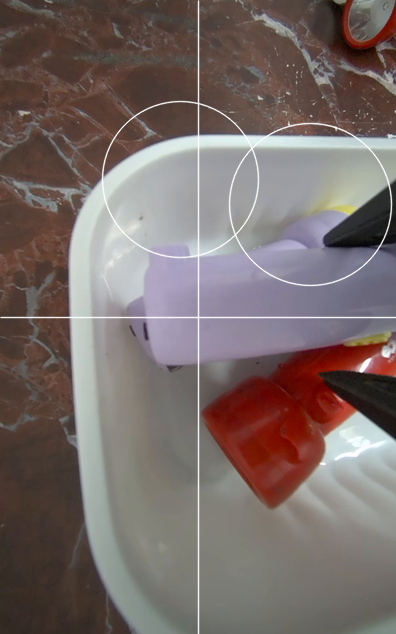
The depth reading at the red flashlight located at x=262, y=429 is 9.7 cm.
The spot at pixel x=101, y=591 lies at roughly 11.4 cm from the camera.
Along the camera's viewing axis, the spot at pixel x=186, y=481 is 12.1 cm out.
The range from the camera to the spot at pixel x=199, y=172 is 9.7 cm.
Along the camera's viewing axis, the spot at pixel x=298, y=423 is 9.7 cm out.
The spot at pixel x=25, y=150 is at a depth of 14.7 cm.
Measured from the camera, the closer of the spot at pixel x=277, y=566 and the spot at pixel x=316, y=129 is the spot at pixel x=277, y=566.
